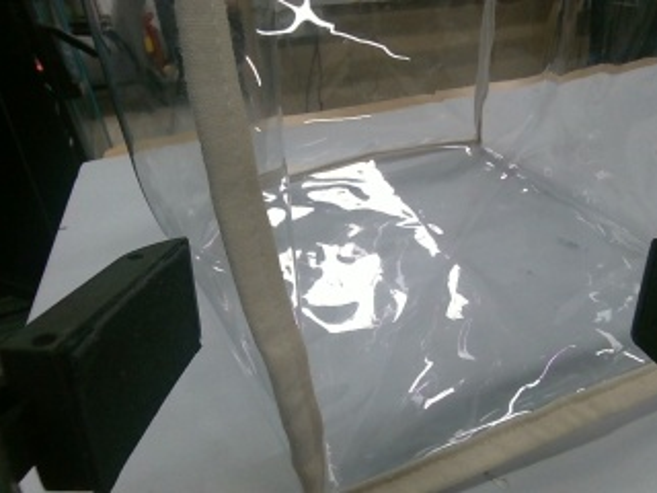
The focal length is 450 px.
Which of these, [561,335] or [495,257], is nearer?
[561,335]

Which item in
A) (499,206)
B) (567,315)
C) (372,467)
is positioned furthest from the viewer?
(499,206)

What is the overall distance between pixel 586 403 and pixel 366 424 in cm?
8.0

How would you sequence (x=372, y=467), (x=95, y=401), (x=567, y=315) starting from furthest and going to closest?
(x=567, y=315)
(x=372, y=467)
(x=95, y=401)

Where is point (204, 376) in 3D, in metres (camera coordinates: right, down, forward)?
(-0.053, 0.057, 0.199)

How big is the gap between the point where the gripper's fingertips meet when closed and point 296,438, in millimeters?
54

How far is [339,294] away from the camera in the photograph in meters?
0.222

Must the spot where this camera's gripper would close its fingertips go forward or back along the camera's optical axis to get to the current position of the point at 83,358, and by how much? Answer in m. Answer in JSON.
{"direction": "back", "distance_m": 0.049}

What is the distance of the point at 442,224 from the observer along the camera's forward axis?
10.53 inches

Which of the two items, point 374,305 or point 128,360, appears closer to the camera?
point 128,360

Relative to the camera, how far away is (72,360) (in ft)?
0.194

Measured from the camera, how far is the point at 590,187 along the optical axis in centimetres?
29.5

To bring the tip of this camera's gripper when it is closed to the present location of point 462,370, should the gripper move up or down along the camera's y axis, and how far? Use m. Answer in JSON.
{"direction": "down", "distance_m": 0.048}

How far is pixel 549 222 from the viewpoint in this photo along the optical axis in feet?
0.853

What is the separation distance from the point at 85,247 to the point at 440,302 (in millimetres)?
212

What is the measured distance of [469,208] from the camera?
0.924 ft

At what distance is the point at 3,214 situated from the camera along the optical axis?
1235 mm

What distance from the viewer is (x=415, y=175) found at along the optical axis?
1.074ft

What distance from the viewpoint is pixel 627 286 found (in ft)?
0.674

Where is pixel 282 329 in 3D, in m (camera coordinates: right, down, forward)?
(-0.010, 0.019, 0.103)

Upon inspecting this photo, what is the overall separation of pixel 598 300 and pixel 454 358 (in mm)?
80

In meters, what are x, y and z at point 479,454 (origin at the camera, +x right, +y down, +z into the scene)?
(0.051, 0.070, 0.145)

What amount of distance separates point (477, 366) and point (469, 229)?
0.105 meters

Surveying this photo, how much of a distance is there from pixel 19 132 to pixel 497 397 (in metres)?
1.348

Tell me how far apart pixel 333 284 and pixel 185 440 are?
0.096 m

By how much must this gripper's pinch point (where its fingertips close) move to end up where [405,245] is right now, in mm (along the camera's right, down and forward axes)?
(24, -3, 140)

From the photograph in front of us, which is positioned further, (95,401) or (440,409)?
(440,409)
